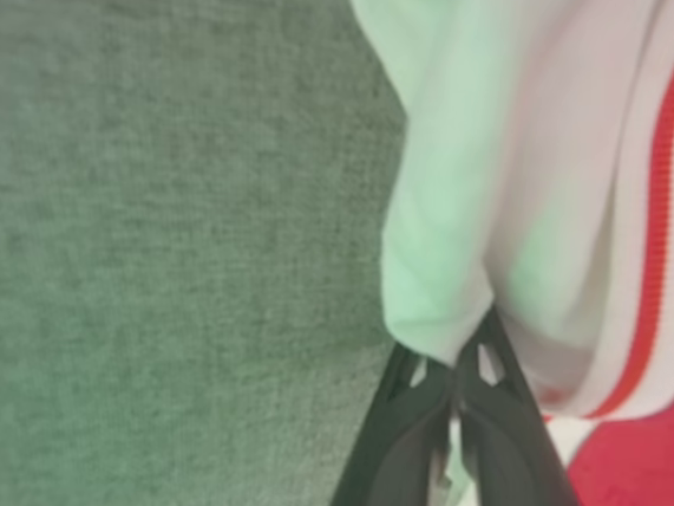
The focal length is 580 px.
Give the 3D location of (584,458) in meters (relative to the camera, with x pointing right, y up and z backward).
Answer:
(0.047, -0.040, -0.106)

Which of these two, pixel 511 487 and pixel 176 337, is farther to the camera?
pixel 176 337

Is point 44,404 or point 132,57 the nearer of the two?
point 132,57

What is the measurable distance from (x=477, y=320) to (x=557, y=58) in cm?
3.7

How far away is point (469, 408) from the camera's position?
72mm

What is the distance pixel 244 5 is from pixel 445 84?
0.023 m

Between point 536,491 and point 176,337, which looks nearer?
point 536,491

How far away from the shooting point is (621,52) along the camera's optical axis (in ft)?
0.203

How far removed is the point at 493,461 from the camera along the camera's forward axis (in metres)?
0.066

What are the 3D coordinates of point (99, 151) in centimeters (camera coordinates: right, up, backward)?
(-2.6, 1.1, -7.0)

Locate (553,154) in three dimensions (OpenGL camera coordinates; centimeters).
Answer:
(2.7, 1.2, -6.9)

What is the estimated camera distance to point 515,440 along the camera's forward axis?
0.217 feet

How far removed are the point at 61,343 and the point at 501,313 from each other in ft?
0.194

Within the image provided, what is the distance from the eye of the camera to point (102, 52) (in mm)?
65

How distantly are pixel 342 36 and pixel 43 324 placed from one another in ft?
0.170

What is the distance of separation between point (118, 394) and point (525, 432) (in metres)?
0.055

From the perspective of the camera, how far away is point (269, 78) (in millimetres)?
67

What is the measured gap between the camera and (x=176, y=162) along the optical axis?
0.234 feet

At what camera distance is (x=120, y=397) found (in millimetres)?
88

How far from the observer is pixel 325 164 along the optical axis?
73 millimetres

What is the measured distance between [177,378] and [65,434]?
1.7 centimetres
